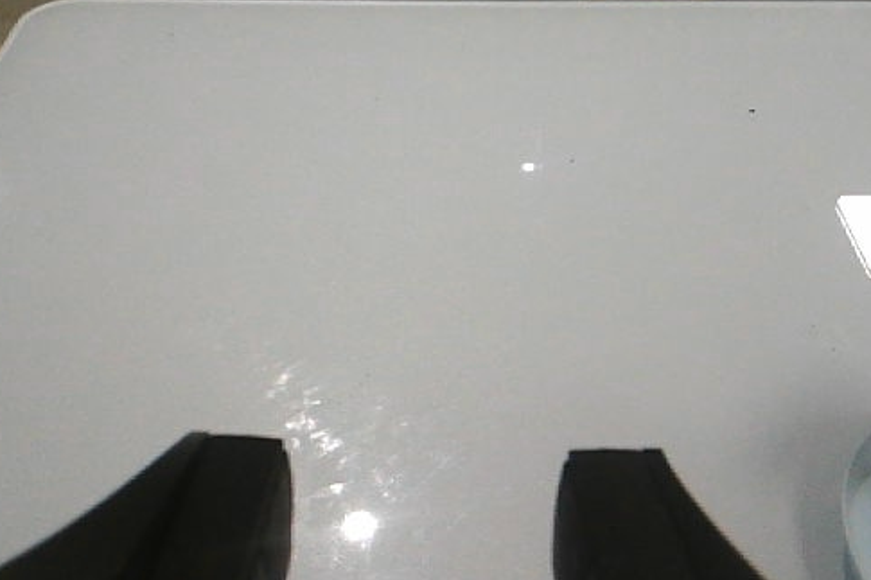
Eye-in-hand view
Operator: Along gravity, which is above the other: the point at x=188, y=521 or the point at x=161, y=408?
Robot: point at x=188, y=521
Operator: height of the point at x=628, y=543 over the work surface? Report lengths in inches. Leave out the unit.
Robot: 12.3
